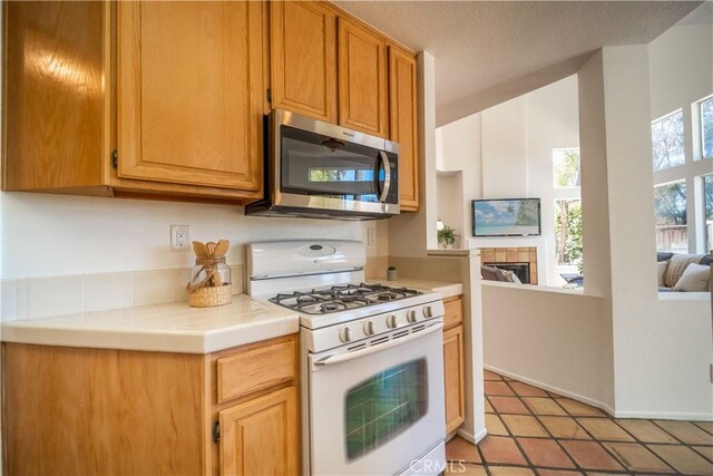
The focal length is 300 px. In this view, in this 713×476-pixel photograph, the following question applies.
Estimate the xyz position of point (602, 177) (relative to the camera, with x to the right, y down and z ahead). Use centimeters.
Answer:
(166, -41, 203)

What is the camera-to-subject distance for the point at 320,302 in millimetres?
1289

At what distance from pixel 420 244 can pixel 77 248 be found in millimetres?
1687

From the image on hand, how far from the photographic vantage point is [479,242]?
20.3 ft

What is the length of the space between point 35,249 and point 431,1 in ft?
6.64

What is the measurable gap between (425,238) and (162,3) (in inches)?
64.9

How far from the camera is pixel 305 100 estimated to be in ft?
4.66

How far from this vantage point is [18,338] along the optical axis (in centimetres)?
94

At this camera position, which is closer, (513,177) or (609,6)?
(609,6)

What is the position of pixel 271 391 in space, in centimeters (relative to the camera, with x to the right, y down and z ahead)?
(-29, 52, 101)

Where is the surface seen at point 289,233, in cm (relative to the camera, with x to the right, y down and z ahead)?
(-38, -2, 167)

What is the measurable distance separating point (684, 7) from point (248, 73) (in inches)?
92.4

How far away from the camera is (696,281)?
8.36ft

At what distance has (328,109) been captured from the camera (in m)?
1.50

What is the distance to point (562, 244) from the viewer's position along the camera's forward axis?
6.09 metres

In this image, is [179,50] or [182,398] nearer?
[182,398]

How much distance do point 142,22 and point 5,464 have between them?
152 cm

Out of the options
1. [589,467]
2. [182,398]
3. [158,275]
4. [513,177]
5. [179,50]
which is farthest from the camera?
[513,177]

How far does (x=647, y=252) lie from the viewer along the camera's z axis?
1915mm

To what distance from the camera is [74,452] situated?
92 cm

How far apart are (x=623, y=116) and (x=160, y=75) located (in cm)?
264

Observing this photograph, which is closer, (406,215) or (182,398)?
(182,398)

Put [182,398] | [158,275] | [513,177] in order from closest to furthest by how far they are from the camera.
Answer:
[182,398], [158,275], [513,177]
